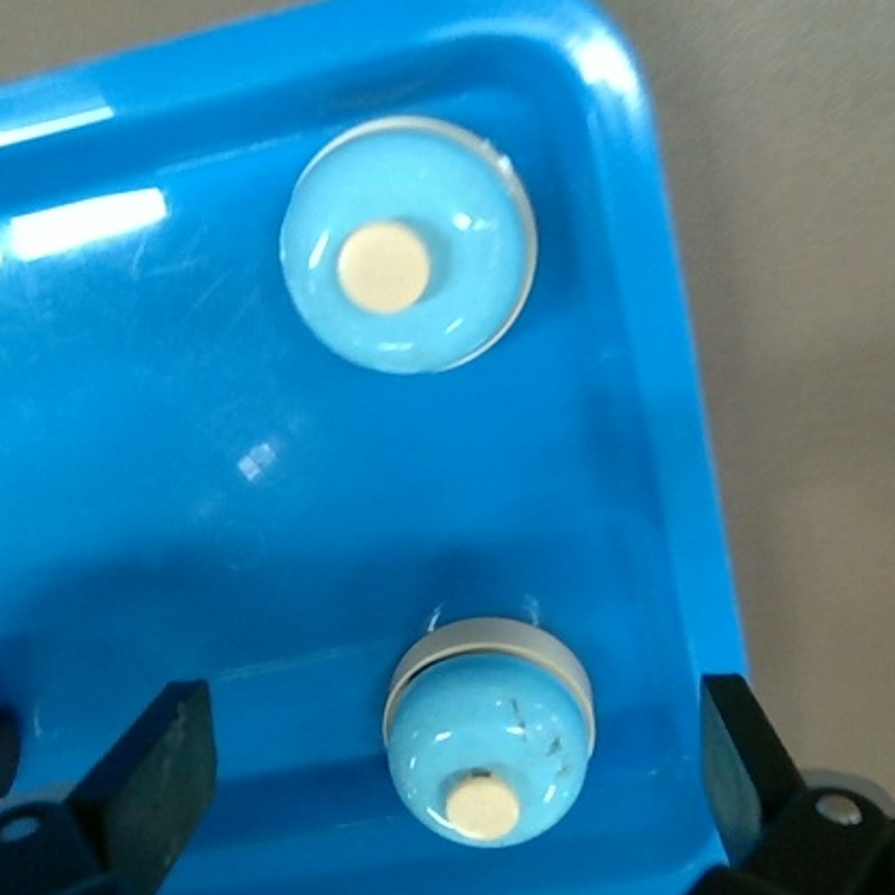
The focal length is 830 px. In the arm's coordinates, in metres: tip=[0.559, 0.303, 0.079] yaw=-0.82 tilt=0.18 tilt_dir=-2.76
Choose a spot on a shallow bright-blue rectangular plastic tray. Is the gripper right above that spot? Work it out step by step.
Shallow bright-blue rectangular plastic tray: pixel (108, 481)
Spot straight below the gripper: (489, 514)
Gap right in the picture ~ -0.114 m
Gap up in the picture ~ 0.009 m
Picture right, in the arm's axes = (cos(yaw), sin(yaw)) = (cos(-0.82), sin(-0.82)) = (0.682, -0.731)
Picture up, in the arm's axes = (-sin(yaw), cos(yaw)) = (0.731, 0.682)
Move = gap right * picture right + gap up * picture up = -0.114 * (0.682, -0.731) + 0.009 * (0.731, 0.682) = (-0.071, 0.089) m
New position = tip + move = (0.559, 0.303) + (-0.071, 0.089) = (0.488, 0.392) m
Distance to move = sqrt((-0.071)**2 + 0.089**2) = 0.114 m
Lined up (within 0.02 m)? 0.114 >= 0.02, so no
